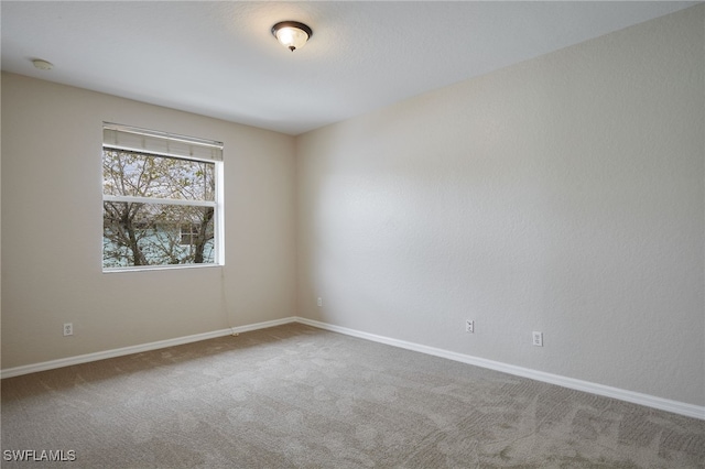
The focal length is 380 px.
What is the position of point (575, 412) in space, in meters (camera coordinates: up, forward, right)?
(-1.15, 2.47, 1.45)

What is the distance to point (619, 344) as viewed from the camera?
2666mm

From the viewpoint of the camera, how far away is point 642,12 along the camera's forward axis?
2.47 m

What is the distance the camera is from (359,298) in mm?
4492

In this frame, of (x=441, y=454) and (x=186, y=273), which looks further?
(x=186, y=273)

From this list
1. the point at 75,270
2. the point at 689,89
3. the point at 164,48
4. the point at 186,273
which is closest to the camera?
the point at 689,89

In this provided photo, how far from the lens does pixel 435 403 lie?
2615 millimetres

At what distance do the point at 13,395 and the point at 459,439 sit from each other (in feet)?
10.3

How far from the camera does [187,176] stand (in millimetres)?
4461

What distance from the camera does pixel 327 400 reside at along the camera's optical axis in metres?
2.69

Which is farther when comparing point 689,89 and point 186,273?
point 186,273

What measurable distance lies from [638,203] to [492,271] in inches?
45.7

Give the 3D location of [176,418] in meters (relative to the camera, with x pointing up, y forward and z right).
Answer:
(-1.17, 2.42, -1.12)

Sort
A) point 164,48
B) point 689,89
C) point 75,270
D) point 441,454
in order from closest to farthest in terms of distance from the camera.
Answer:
1. point 441,454
2. point 689,89
3. point 164,48
4. point 75,270

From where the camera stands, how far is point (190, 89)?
12.0ft

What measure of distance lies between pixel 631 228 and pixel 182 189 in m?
4.30

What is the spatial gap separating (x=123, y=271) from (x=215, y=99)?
77.5 inches

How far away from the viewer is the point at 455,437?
7.11 feet

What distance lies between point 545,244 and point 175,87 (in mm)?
3560

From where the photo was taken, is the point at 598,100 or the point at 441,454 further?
the point at 598,100

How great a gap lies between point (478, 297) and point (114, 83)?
3829 millimetres

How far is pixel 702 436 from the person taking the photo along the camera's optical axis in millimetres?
2152

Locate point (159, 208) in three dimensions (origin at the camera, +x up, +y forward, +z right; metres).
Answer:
(0.29, 4.21, -2.14)
